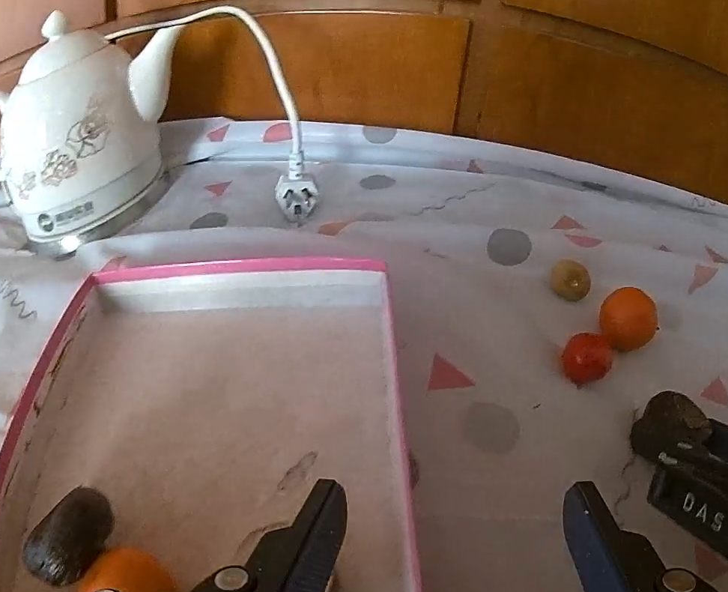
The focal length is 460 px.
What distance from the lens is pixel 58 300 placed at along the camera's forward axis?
10.75 inches

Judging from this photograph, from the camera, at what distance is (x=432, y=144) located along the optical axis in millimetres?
403

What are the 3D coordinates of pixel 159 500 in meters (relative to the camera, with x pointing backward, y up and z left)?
(-0.172, -0.083, 0.093)

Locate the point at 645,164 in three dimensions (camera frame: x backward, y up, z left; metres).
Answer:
(-0.400, 0.149, -0.281)

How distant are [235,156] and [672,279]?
1.297ft

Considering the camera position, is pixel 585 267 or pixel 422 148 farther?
pixel 422 148

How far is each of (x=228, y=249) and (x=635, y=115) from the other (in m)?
0.386

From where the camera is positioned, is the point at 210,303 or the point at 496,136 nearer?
the point at 210,303

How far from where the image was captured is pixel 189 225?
339mm

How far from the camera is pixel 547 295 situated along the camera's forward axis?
0.931ft

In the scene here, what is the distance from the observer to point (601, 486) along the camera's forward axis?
0.179 meters

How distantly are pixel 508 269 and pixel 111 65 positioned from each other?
0.349 metres

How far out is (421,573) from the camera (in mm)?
152

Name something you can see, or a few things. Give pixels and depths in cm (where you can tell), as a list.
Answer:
- table [495,444]: 19.9 cm
- pink tray [401,414]
- dark fruit [68,534]

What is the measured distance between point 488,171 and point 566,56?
0.453ft

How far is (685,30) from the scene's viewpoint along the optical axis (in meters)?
0.302

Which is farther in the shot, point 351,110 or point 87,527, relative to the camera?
point 351,110

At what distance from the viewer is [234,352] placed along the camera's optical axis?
23.7 cm
